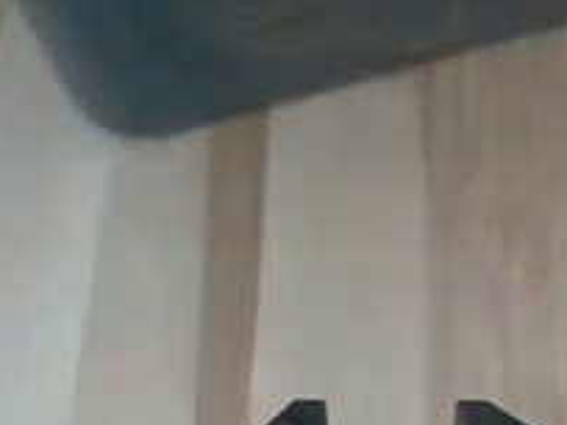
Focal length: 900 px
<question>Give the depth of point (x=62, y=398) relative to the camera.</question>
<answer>approx. 22.1 centimeters</answer>
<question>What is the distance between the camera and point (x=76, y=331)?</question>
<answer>approx. 23.0 centimeters</answer>
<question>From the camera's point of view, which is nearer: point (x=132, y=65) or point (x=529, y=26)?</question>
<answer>point (x=132, y=65)</answer>
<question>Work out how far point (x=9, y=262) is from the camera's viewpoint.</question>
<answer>approx. 24.0 centimeters</answer>
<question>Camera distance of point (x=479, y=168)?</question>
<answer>approx. 25.1 centimeters</answer>
